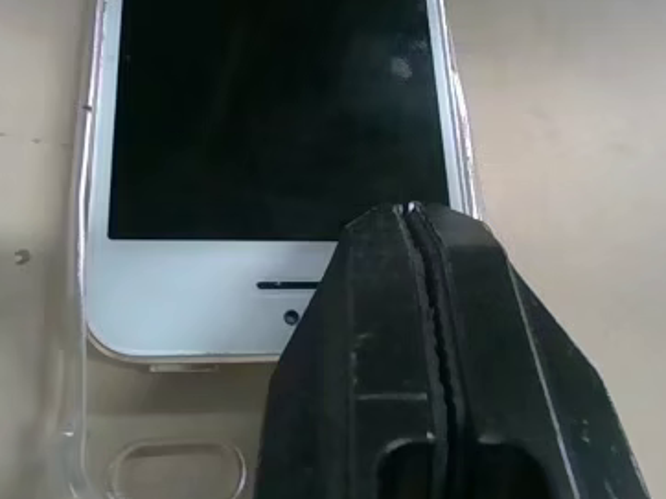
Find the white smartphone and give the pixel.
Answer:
(275, 58)

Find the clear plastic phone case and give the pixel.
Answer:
(146,468)

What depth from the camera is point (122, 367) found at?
9.8 cm

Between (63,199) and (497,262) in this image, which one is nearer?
(497,262)

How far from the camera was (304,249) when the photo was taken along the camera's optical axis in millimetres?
105

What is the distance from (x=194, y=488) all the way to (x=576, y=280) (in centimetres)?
6.5

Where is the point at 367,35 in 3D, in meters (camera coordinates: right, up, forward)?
(0.006, 0.036, 0.122)

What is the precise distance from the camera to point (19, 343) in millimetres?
98

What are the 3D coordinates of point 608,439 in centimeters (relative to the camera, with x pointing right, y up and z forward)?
(2.3, -1.6, 6.1)

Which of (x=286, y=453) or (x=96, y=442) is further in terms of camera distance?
(x=96, y=442)

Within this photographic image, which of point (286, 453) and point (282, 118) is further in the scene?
point (282, 118)

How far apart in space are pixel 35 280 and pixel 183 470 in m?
0.03

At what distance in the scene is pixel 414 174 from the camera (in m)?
0.11

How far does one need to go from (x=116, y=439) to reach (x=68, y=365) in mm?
12

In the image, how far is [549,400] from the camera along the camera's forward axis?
0.206 feet

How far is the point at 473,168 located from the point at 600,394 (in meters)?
0.06

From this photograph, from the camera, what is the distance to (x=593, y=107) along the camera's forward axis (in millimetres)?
130

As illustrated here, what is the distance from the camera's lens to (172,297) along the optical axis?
3.93 inches

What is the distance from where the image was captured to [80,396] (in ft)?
0.32
